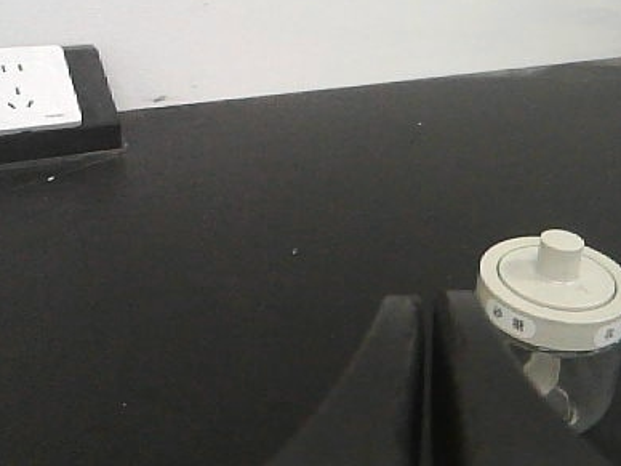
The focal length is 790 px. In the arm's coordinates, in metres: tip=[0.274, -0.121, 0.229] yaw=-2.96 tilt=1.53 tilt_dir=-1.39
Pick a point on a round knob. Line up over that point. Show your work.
Round knob: at (559, 260)
Where the gripper would land: below the picture
Error right in the picture ~ 0.077 m
Error up in the picture ~ 0.231 m
Picture right, in the arm's axes = (cos(yaw), sin(yaw)) = (cos(-2.96), sin(-2.96)) = (-0.984, -0.181)
Picture up, in the arm's axes = (-sin(yaw), cos(yaw)) = (0.181, -0.984)
Move = error right * picture right + error up * picture up = 0.077 * (-0.984, -0.181) + 0.231 * (0.181, -0.984) = (-0.034, -0.241) m
New position = tip + move = (0.274, -0.121) + (-0.034, -0.241) = (0.240, -0.362) m
Length of the move = sqrt((-0.034)**2 + (-0.241)**2) = 0.243 m
Lined up before moving (within 0.02 m)? 0.243 >= 0.02, so no
